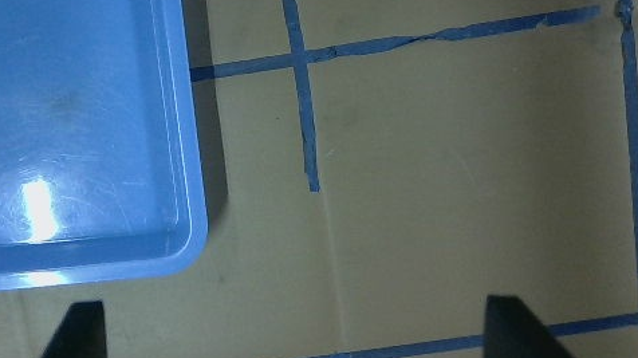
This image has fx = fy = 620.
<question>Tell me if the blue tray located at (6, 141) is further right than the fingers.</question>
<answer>no</answer>
